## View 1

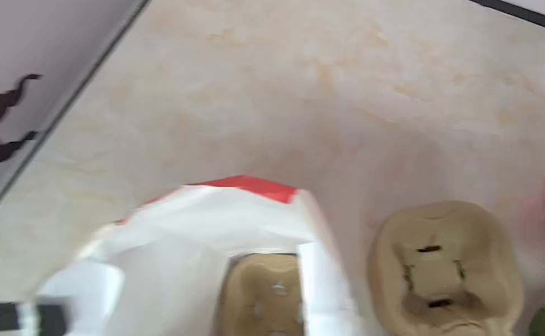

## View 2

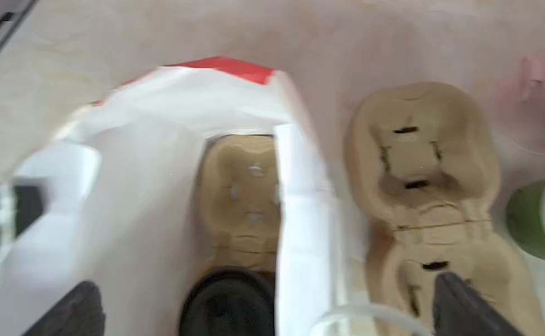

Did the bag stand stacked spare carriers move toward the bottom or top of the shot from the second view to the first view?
Bottom
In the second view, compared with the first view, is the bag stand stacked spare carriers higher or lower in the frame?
Higher
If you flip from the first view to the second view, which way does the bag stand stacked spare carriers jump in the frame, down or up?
Up
